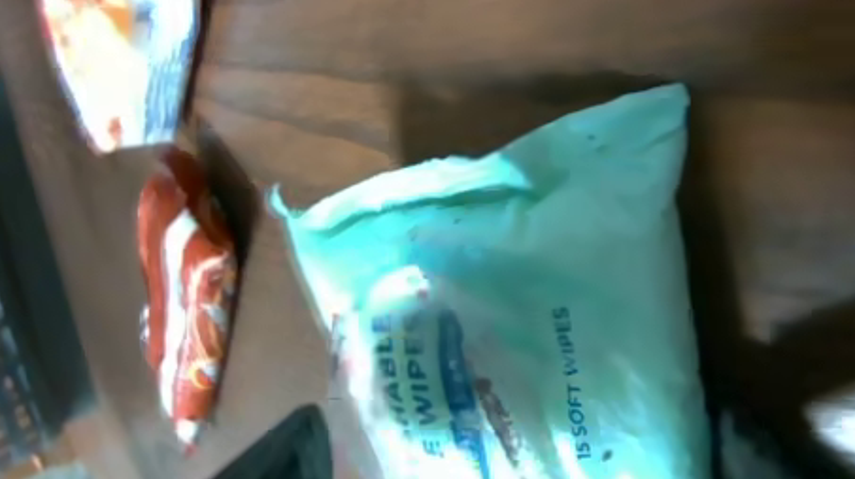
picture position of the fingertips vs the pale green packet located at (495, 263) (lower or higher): lower
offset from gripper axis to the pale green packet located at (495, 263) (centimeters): left: 0.1, then up: 3.1
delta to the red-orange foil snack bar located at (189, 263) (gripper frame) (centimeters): left: 10.7, then down: 2.7, then forward: 11.0
